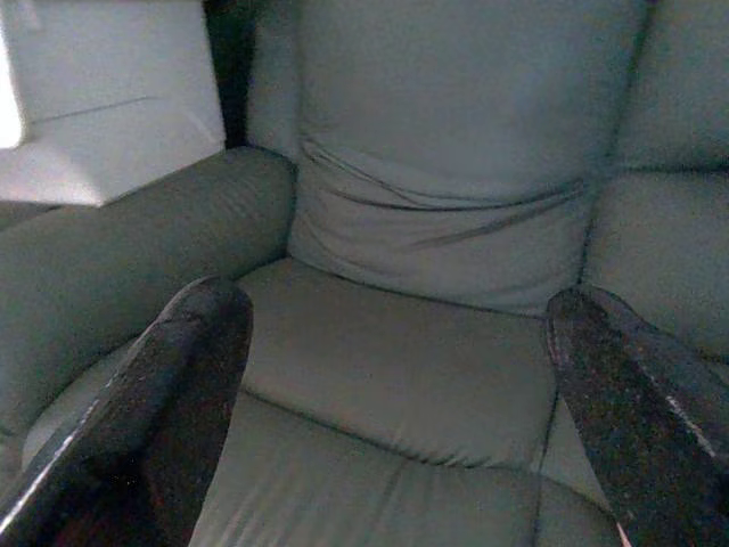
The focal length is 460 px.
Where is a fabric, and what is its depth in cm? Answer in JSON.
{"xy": [457, 128], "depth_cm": 60.4}
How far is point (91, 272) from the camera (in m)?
0.55
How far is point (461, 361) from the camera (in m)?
0.56
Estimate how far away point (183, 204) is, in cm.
67.0
